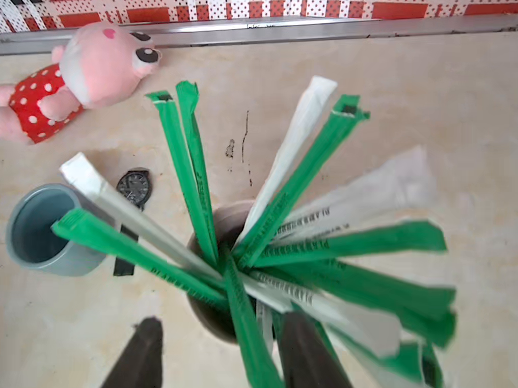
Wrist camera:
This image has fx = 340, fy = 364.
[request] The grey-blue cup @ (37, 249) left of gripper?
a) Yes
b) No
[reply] a) Yes
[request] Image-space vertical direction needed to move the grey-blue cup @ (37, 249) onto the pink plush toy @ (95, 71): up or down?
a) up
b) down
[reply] a) up
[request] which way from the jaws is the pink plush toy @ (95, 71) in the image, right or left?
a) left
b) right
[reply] a) left
